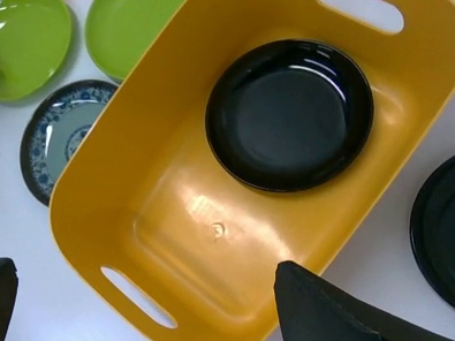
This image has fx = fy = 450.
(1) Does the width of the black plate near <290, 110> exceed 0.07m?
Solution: Yep.
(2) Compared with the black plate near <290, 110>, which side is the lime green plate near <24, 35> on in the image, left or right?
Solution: left
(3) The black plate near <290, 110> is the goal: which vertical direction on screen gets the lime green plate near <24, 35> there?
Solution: down
